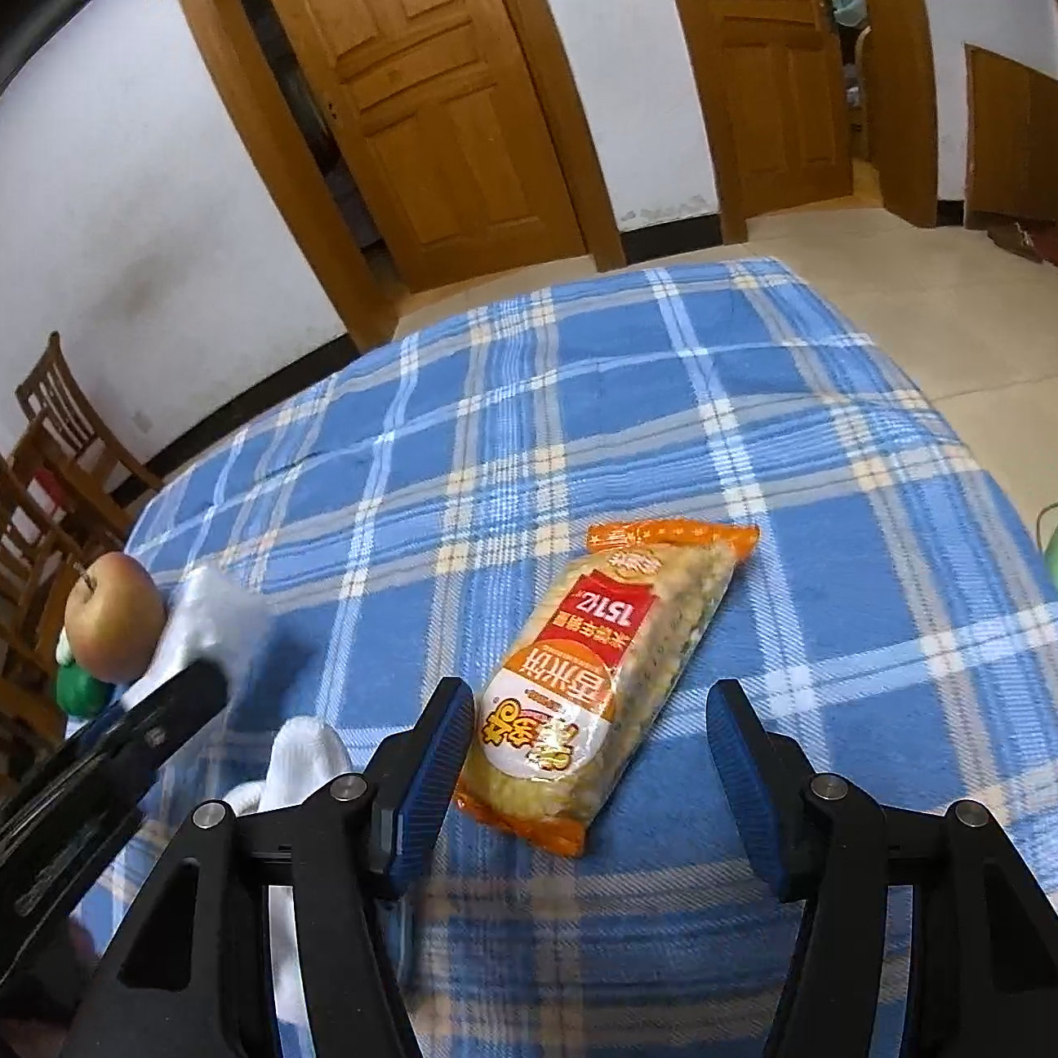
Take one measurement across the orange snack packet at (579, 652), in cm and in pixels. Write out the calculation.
Real size ≈ 4.1 cm
Endpoints: (526, 623), (664, 700)
Size in the image = √((664 − 526)² + (700 − 623)²) = 158 px
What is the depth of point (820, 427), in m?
0.167
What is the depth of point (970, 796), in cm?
9.2
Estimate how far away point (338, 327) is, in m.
1.473
